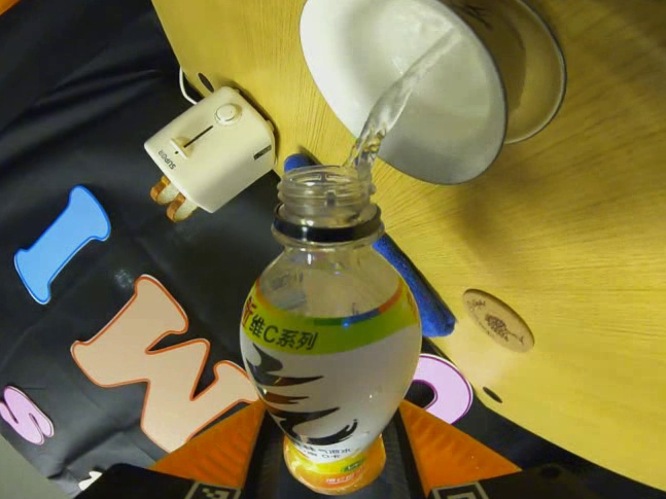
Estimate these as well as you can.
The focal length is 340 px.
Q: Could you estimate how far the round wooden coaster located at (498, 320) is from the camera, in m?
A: 0.290 m.
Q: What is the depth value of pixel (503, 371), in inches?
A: 14.7 in.
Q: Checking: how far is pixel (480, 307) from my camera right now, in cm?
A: 30.8 cm.
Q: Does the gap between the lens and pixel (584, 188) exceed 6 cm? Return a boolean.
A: True
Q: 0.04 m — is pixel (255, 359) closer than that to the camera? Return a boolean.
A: False
